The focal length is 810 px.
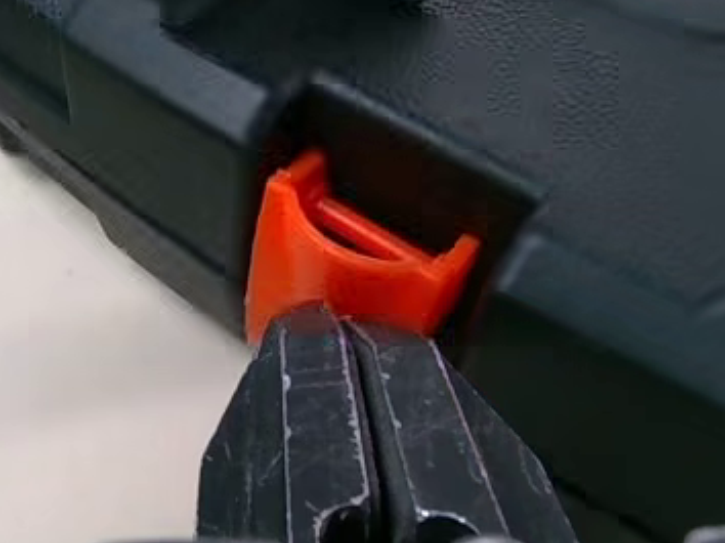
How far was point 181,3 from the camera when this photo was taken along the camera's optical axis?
0.410 feet

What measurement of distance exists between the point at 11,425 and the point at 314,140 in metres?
0.074

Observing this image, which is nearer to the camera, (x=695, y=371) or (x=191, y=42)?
(x=695, y=371)

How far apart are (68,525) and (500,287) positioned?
0.264ft

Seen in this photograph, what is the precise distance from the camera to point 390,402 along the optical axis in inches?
3.28

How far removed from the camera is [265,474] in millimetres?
68

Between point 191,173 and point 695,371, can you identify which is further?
point 191,173

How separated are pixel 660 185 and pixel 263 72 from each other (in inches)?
2.20

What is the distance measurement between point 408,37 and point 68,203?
3.42 inches

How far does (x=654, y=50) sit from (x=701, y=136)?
2.0cm

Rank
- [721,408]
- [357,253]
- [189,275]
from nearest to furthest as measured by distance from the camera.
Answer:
1. [721,408]
2. [357,253]
3. [189,275]

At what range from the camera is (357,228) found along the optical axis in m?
0.120

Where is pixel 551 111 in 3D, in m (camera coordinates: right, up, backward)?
(0.026, 0.022, -0.116)

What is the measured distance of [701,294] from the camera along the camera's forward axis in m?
0.098

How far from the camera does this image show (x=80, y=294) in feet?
0.512

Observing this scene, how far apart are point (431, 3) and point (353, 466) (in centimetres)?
8.6

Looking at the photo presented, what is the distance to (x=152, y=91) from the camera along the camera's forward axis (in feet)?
0.391

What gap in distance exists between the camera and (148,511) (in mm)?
129

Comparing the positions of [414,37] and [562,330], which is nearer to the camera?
[562,330]

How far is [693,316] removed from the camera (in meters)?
0.096

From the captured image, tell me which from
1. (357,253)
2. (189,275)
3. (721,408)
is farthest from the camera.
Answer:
(189,275)

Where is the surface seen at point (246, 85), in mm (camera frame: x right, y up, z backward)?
(-17, 26, -115)

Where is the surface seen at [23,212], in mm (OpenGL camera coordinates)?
(-73, 13, -168)
